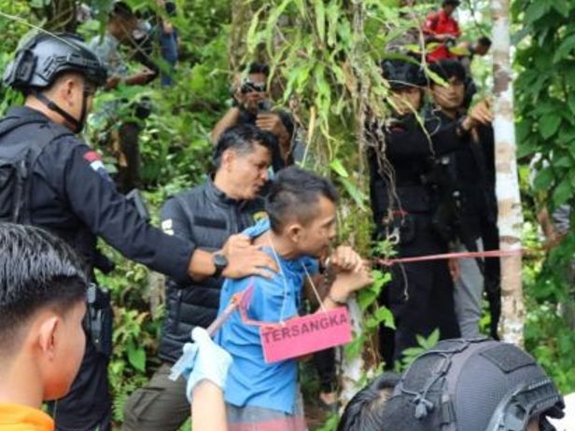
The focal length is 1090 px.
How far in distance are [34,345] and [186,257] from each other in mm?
1757

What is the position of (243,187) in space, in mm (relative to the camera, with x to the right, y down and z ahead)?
(-184, -118, 4498)

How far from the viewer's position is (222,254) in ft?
12.8

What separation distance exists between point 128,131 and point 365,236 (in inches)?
101

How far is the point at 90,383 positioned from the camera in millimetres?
3984

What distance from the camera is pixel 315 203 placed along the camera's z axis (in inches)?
153

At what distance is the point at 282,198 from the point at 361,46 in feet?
2.84

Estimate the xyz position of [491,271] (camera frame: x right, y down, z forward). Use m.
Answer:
(1.31, 0.36, 7.01)

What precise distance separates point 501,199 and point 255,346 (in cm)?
158

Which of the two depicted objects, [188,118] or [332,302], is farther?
[188,118]

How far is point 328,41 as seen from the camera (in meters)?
4.36

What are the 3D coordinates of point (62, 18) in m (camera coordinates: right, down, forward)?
(-1.25, -1.09, 5.98)

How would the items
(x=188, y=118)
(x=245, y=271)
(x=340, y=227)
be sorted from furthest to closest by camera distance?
(x=188, y=118) → (x=340, y=227) → (x=245, y=271)

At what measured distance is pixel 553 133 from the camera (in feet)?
17.2

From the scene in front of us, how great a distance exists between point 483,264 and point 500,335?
1913 mm

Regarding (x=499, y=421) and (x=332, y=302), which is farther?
(x=332, y=302)

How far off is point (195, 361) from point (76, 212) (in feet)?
5.39

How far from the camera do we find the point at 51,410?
13.3ft

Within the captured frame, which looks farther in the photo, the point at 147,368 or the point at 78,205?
the point at 147,368

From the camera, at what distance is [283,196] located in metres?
3.91

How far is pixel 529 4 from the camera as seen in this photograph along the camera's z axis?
520 cm

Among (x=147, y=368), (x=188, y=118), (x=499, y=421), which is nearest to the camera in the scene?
(x=499, y=421)

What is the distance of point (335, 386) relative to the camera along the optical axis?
4899 millimetres
